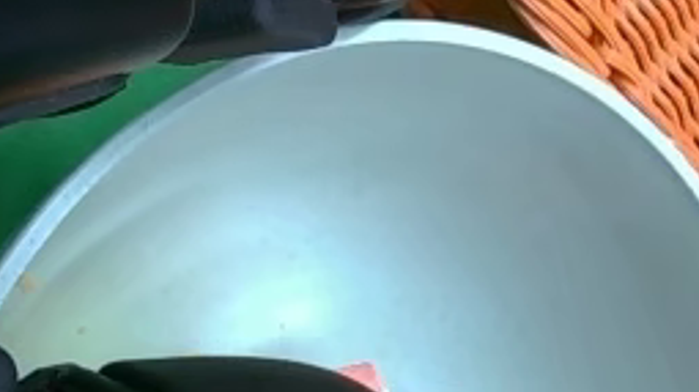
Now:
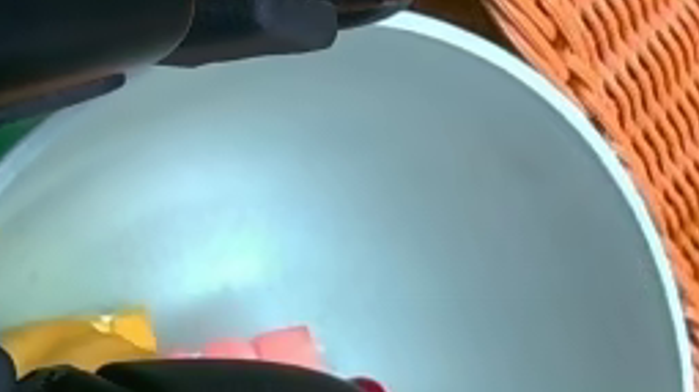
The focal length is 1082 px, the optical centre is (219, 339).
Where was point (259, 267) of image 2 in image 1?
[316, 307]
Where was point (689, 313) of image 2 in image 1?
out of view
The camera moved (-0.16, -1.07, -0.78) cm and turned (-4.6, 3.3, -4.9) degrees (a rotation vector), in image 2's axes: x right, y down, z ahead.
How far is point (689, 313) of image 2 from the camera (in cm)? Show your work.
Match in image 1: out of view, so can't triangulate
Estimated depth ≈ 26.5 cm
